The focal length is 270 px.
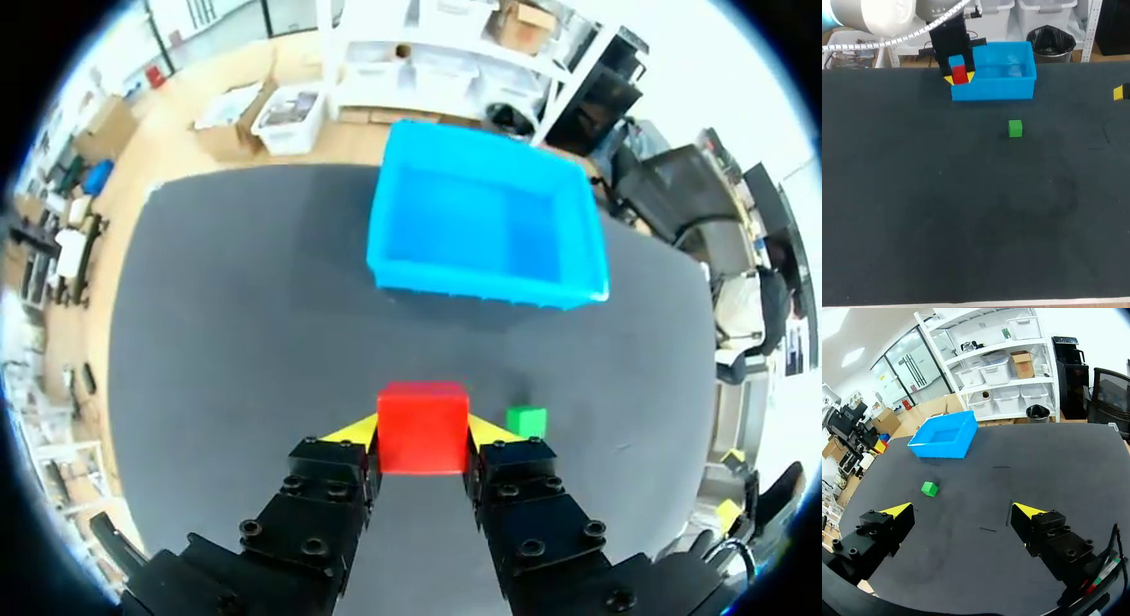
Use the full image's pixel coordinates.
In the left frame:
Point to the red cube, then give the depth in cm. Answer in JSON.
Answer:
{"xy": [422, 427], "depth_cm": 9.8}

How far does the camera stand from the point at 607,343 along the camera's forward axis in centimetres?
29.3

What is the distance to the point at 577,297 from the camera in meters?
0.22

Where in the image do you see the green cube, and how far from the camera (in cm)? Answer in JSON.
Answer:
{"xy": [526, 418], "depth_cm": 23.1}

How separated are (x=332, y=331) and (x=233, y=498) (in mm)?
229

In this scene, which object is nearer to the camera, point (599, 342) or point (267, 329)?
point (267, 329)

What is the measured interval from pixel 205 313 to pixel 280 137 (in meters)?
1.20

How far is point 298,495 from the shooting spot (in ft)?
0.21

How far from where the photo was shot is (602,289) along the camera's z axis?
0.725ft

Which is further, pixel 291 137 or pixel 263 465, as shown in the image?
pixel 291 137

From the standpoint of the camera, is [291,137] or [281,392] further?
[291,137]

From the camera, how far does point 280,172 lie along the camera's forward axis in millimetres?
271

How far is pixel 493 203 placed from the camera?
0.980ft

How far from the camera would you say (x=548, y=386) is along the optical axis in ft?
0.89

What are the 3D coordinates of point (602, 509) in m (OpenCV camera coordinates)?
(0.262, 0.283, 0.250)

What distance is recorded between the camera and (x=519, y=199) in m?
0.31

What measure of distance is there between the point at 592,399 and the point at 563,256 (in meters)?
0.18

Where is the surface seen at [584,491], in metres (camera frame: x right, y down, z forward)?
(0.213, 0.233, 0.252)

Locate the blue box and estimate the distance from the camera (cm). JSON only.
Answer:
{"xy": [484, 231], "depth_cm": 29.1}

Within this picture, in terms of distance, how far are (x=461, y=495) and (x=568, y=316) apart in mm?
234
